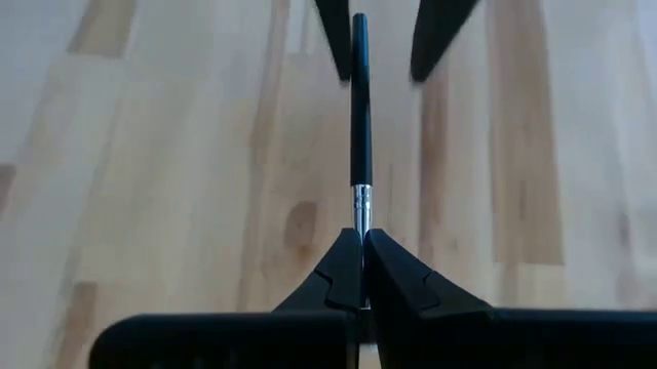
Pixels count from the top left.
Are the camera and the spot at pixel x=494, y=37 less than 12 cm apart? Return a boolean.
False
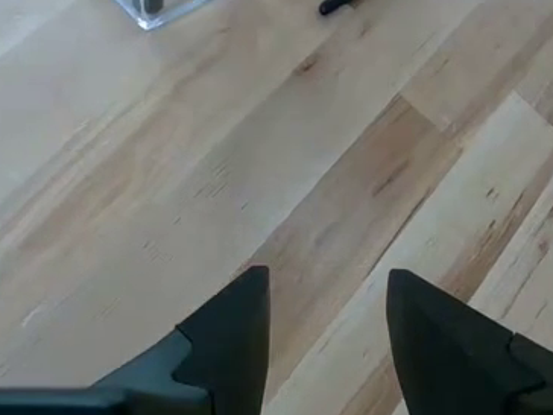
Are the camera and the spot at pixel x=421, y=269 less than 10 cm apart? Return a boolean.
False
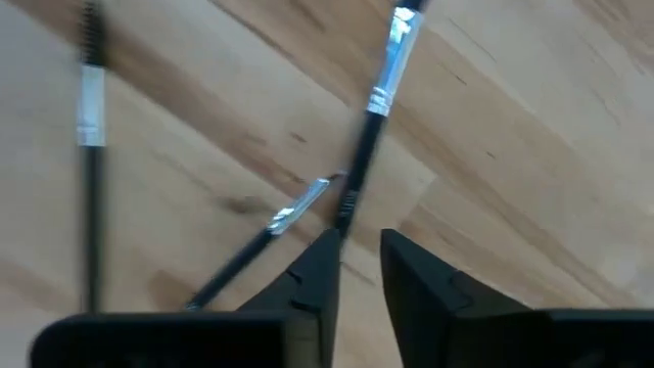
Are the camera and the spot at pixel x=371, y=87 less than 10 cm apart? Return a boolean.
False
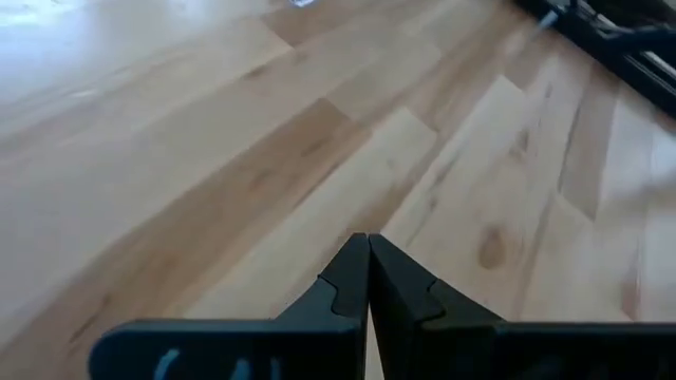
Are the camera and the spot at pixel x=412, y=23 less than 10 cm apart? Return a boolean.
False
